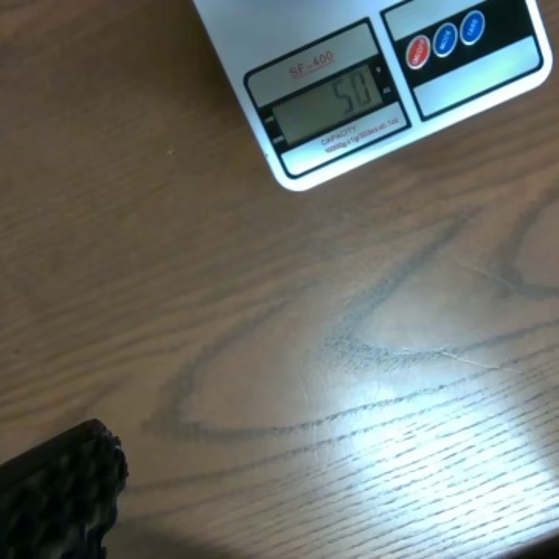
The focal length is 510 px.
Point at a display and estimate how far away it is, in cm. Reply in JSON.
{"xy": [343, 98], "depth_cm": 24.9}
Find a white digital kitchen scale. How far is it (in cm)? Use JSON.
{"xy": [357, 72], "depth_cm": 24.6}
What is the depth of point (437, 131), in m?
0.269
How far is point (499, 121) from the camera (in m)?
0.268
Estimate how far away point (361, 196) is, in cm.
27.3
